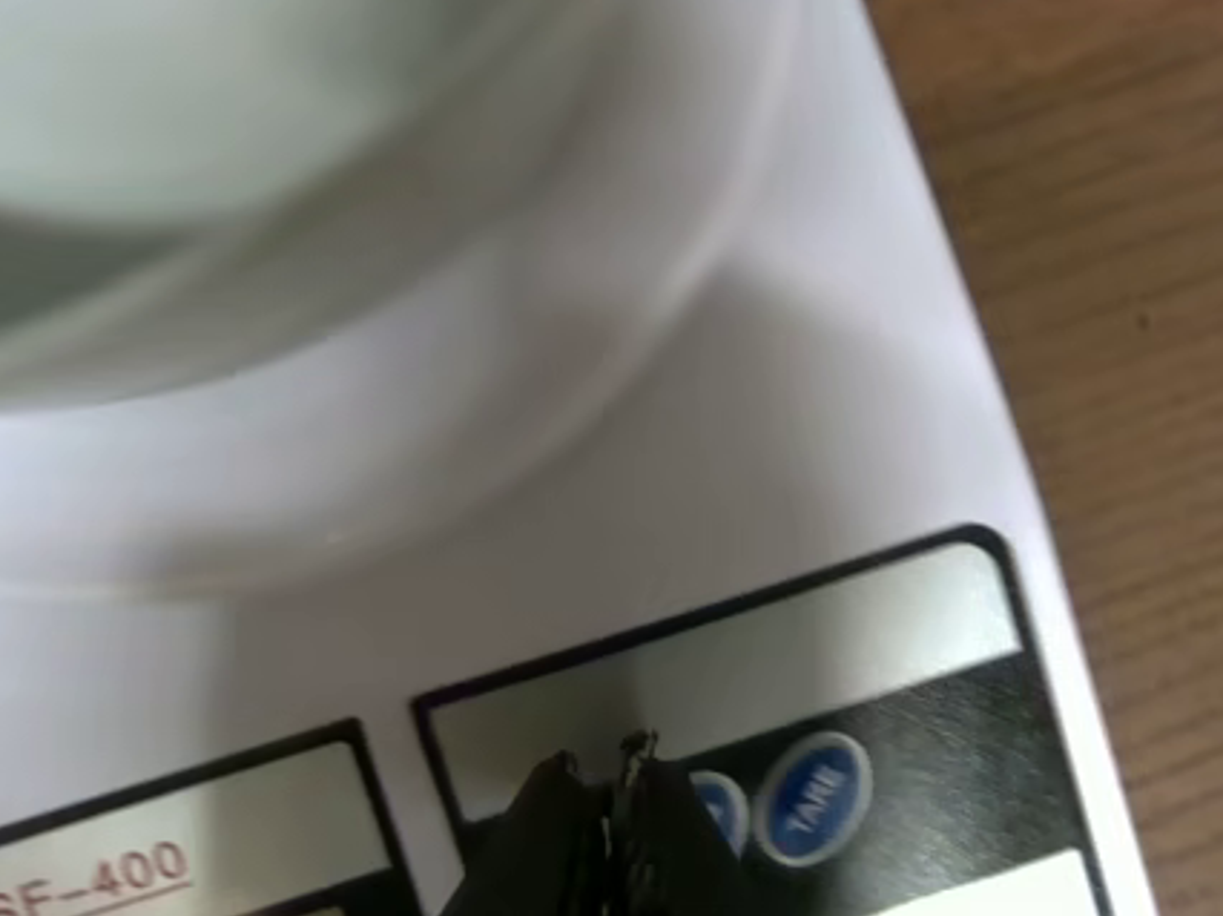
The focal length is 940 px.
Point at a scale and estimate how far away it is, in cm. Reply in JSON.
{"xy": [153, 796], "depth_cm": 10.1}
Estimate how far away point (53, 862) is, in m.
0.100
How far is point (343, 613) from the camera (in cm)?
10.2
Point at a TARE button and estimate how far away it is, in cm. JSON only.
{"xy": [816, 788], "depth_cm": 10.3}
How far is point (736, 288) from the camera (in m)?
0.104
